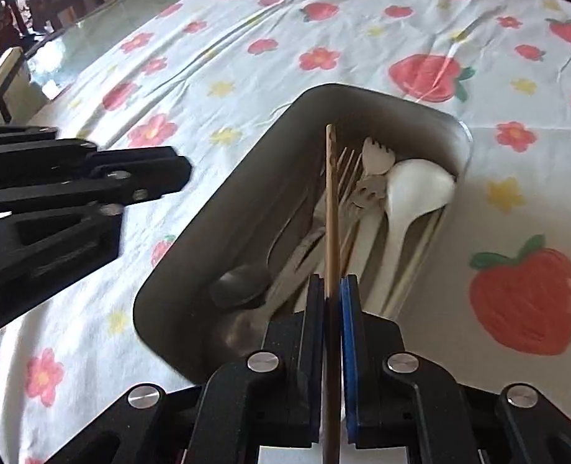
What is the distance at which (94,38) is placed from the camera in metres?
0.546

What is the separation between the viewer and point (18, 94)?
47.1cm

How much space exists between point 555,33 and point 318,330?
0.466m

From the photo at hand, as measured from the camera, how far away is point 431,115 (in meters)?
0.221

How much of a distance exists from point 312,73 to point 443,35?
6.18 inches

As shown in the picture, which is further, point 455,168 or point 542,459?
point 455,168

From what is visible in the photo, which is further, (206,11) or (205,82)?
(206,11)

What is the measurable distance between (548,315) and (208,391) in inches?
8.08

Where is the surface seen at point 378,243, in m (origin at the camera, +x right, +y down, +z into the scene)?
(0.056, 0.008, 0.228)

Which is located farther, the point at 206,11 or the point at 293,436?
the point at 206,11

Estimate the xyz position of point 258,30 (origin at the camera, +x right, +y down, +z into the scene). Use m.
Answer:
(-0.038, -0.243, 0.419)

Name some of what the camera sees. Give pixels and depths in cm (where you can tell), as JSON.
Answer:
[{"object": "tray", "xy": [365, 94], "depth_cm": 24.1}, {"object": "wooden chopstick", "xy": [330, 202]}]

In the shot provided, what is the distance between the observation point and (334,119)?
26.7 cm

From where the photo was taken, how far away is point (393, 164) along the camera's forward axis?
0.244 m

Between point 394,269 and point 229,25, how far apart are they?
0.391m

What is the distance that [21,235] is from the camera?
0.096 m

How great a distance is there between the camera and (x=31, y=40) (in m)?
0.925

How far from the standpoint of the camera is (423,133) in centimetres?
23.6
